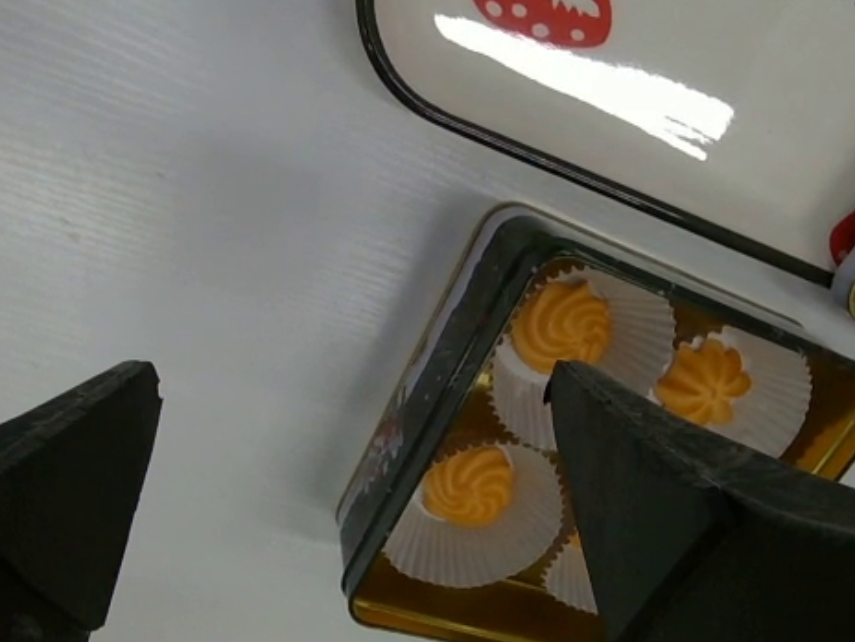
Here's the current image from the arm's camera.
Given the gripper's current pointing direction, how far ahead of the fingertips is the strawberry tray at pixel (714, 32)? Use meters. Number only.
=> 0.158
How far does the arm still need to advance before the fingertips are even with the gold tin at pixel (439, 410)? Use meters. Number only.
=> 0.048
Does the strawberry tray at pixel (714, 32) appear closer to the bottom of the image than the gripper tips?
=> no
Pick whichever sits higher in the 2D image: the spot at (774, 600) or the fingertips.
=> the fingertips
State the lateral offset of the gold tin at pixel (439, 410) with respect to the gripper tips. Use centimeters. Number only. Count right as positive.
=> +2.7
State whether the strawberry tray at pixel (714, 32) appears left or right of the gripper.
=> right
